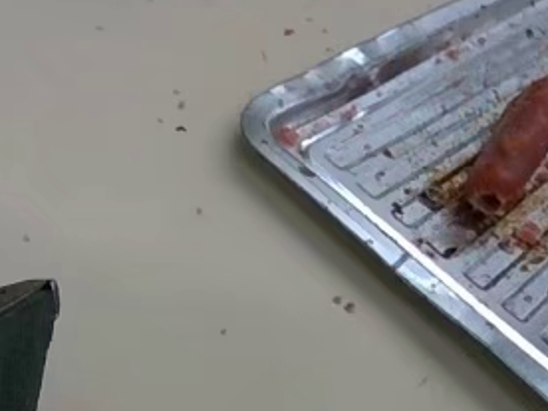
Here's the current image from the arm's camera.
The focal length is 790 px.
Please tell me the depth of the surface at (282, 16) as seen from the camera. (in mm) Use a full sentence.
The surface at (282, 16) appears at a camera distance of 278 millimeters.
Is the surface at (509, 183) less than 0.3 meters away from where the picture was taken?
yep
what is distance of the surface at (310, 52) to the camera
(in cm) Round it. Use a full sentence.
The z-distance from the camera to the surface at (310, 52) is 27 centimeters.
